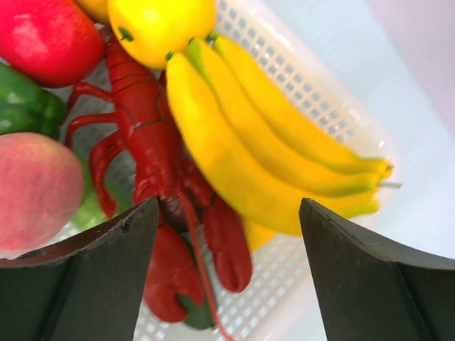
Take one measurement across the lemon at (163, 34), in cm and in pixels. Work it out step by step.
Actual span: about 7.1 cm
Edges: (114, 34), (207, 34)
Apparent span = 207 - 114 = 93 px
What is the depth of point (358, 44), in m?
0.33
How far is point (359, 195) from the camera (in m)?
0.18
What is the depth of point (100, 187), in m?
0.22
